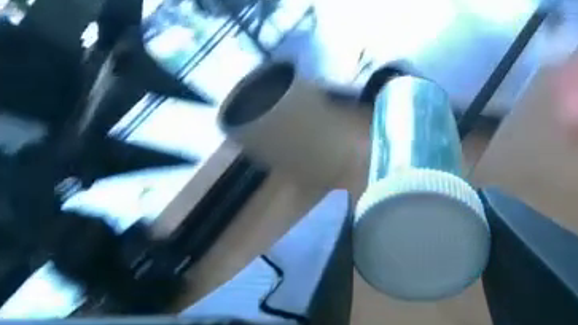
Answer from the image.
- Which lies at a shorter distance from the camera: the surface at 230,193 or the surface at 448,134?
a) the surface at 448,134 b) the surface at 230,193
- a)
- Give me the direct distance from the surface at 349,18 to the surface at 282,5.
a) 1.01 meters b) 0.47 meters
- b)
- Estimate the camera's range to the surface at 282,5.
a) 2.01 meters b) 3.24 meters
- b)
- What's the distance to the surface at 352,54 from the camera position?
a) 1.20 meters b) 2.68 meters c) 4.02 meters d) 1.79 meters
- b)
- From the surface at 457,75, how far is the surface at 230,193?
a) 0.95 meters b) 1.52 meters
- b)
